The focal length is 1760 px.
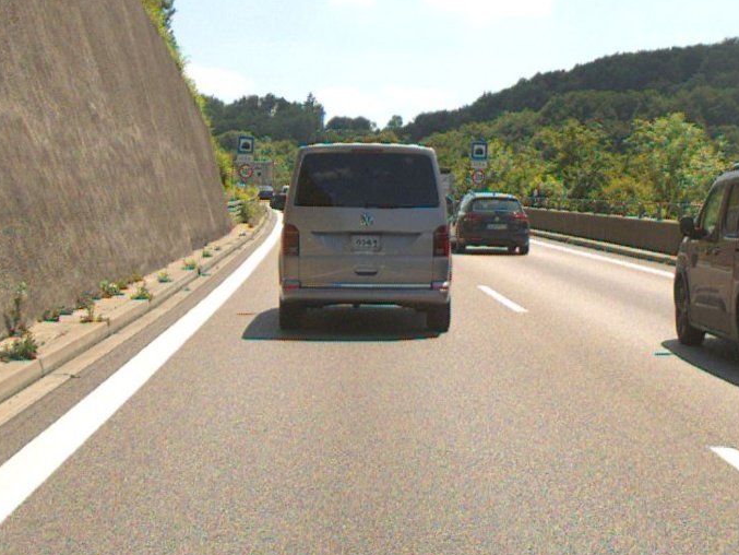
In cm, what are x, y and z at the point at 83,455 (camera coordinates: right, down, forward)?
(-163, 96, 1017)

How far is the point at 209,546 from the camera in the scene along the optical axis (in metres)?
7.72

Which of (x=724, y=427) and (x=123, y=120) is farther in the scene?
(x=123, y=120)

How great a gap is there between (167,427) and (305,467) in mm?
1762

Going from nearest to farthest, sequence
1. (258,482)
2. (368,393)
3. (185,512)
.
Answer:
(185,512) → (258,482) → (368,393)

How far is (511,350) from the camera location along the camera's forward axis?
57.0 feet

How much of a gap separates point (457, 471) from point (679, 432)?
7.56 feet

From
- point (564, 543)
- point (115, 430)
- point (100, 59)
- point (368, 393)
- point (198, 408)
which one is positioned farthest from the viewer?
point (100, 59)

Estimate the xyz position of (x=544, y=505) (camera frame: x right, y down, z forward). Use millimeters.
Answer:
(862, 1070, 8739)

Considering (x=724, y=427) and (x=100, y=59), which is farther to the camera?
(x=100, y=59)

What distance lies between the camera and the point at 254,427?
1148 cm

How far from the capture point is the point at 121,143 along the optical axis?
28.7 meters

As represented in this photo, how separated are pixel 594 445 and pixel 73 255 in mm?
11362

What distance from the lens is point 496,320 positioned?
68.1 ft

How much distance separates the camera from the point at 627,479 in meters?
9.59

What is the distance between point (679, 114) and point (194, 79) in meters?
31.9

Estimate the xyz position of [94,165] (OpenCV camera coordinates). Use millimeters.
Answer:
(-3871, -1508, 24870)

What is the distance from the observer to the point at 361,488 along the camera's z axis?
30.2ft

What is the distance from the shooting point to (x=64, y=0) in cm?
2652

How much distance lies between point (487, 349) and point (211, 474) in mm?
7763

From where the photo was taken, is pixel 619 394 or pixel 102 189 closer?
pixel 619 394

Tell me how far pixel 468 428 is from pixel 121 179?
16.8 metres

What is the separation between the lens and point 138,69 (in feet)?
115
